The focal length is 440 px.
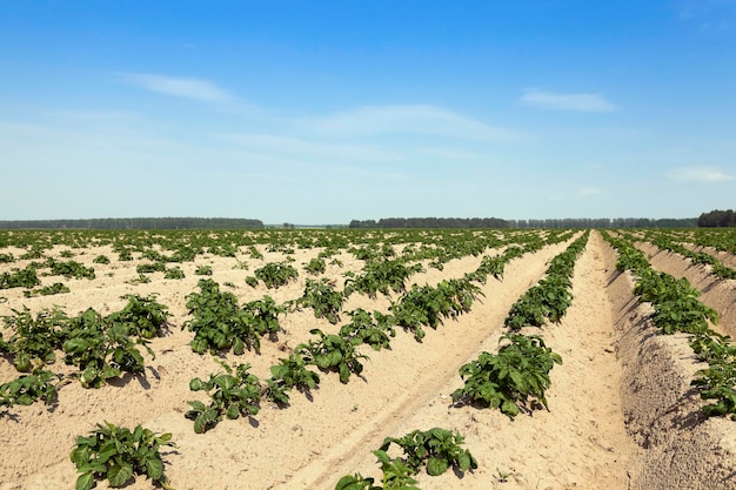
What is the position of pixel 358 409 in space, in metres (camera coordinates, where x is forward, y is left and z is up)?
(8.07, 0.18, -3.01)

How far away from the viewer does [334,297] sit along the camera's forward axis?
1195 cm

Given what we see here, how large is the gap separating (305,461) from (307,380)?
1400 millimetres

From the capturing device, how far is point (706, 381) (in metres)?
6.39

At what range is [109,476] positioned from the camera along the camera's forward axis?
484 centimetres

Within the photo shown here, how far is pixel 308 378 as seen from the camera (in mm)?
7520

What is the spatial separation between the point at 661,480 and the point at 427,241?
3499cm

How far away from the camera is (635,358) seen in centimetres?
988

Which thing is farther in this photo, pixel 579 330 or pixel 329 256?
pixel 329 256

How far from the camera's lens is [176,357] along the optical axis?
7941mm

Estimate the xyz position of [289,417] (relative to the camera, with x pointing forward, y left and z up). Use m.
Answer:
(7.10, 1.26, -2.78)

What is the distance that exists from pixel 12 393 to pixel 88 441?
161cm

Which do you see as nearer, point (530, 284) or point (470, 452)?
point (470, 452)

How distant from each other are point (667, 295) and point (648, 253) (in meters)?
30.6

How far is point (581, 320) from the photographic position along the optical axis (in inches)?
562

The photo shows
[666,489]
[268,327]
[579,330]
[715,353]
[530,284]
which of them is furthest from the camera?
[530,284]

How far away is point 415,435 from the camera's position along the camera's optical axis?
5438 millimetres

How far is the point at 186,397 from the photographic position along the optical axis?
23.7 feet

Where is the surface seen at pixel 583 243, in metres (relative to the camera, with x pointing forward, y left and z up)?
(43.59, -21.29, 0.12)

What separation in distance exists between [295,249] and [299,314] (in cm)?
2180

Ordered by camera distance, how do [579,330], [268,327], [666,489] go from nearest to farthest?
[666,489]
[268,327]
[579,330]

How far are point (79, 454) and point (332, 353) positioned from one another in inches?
170

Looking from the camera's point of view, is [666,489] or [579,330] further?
[579,330]
